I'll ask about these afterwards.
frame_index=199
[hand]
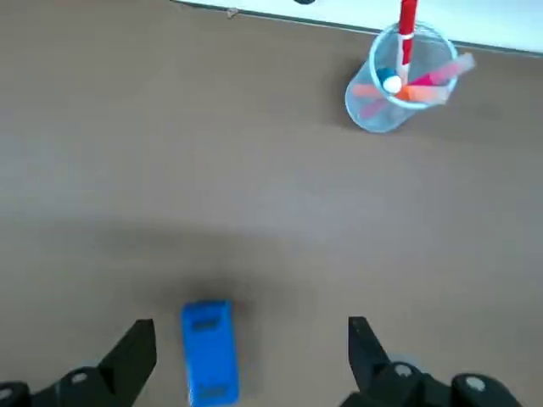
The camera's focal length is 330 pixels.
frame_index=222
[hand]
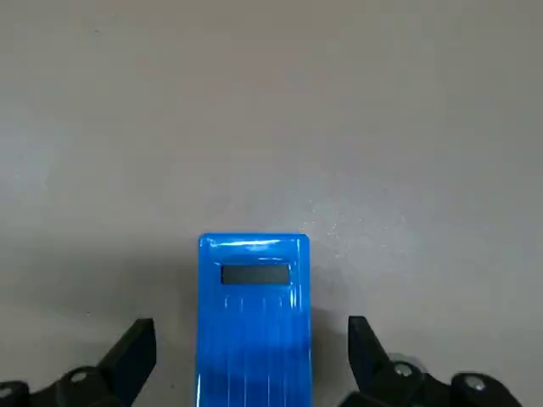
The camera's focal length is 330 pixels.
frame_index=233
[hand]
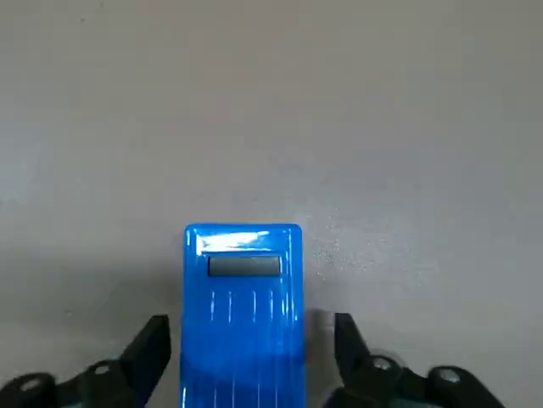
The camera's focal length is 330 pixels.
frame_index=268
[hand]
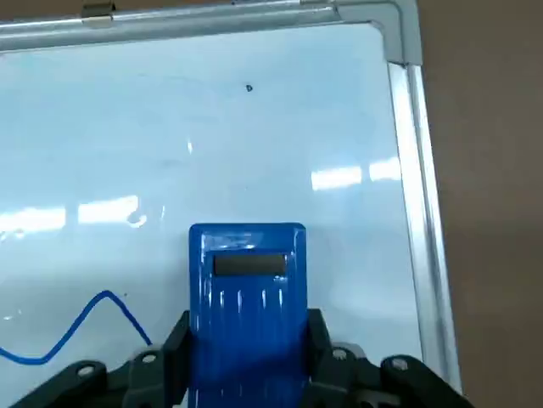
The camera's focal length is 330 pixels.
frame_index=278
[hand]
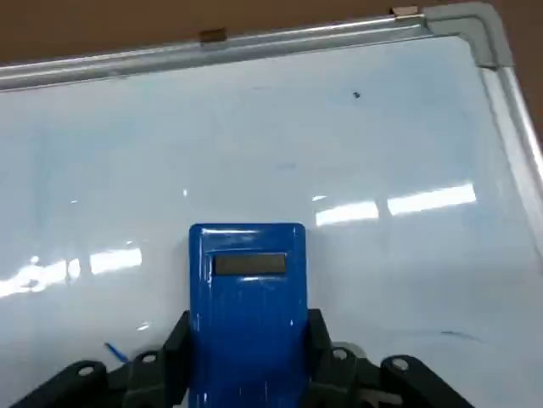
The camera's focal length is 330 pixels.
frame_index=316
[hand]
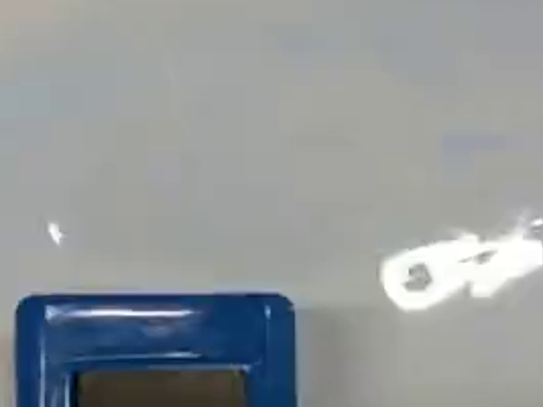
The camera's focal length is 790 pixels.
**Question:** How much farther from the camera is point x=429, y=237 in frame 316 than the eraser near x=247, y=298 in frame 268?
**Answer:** 2.0 in

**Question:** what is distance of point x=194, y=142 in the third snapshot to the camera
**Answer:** 7.1 in

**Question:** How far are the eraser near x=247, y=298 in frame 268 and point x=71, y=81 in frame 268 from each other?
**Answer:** 6.3 in

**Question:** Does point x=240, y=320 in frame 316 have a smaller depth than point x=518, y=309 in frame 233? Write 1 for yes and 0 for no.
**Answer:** 1

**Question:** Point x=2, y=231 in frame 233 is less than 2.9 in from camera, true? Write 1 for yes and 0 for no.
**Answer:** 0

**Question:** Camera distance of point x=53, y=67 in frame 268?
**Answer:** 7.3 in

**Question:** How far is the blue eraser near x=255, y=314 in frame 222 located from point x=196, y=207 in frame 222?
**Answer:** 2.8 in

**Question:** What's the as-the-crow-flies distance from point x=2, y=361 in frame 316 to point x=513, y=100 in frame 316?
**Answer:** 5.2 in

